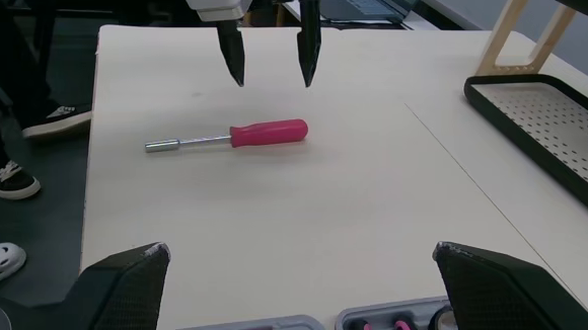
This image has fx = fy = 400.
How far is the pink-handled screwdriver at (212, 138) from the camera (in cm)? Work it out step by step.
True size ≈ 17.1 cm
Edge pixels: (145, 146), (307, 129)
Size in the image = √((307 - 145)² + (146 - 129)²) = 163 px
Distance = focal length × true size / size in the image = 400 × 17.1 / 163 = 42.0 cm
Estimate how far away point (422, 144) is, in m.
0.459
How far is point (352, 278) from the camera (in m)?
0.314
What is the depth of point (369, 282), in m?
0.312
